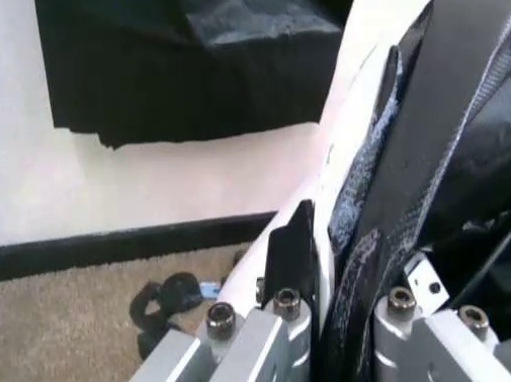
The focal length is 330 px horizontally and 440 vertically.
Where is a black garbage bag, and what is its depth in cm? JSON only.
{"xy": [166, 59], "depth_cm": 33.6}
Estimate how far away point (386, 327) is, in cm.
8.4
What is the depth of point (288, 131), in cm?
53.6
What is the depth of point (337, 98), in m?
0.533
